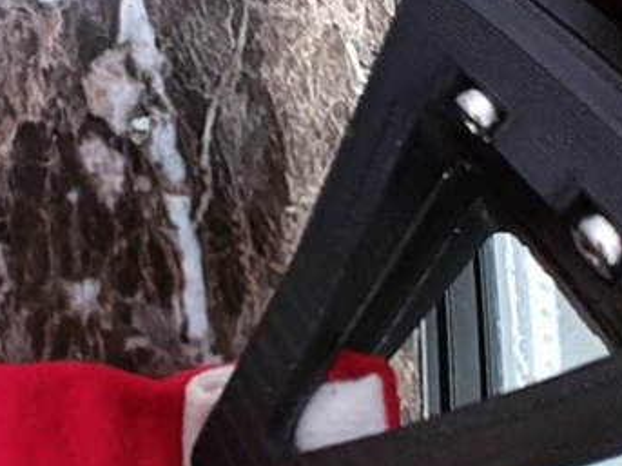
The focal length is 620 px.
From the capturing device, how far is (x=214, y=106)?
0.375 feet

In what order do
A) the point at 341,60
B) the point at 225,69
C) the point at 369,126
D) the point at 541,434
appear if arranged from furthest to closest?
1. the point at 341,60
2. the point at 225,69
3. the point at 369,126
4. the point at 541,434

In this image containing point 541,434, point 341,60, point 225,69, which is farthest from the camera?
point 341,60

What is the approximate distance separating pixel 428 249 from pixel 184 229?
0.132 feet

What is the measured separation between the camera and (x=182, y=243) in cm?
10.1

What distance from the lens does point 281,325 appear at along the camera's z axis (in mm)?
82

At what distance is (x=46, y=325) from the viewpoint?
3.05 inches

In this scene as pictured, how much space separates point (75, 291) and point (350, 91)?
0.097 meters

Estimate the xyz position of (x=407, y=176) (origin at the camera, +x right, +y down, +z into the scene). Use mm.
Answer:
(12, -7, 79)

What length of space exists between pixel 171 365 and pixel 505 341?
144 mm

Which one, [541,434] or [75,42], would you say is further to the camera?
[75,42]

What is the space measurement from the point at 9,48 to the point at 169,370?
5.4 centimetres

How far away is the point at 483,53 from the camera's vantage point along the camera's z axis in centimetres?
6.8

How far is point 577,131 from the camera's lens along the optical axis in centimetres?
6.0

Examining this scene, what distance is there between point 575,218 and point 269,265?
2.61 inches

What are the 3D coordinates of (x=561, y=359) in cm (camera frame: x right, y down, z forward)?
(11.0, 5.4, 25.4)

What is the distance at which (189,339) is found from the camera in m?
0.098

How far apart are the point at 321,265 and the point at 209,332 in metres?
0.031

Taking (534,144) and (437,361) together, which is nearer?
(534,144)

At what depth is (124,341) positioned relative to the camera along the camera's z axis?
0.286ft

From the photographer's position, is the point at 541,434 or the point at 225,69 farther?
the point at 225,69

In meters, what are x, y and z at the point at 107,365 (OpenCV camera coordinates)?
(-0.029, 0.018, 0.084)

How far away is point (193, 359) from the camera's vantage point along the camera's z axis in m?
0.097
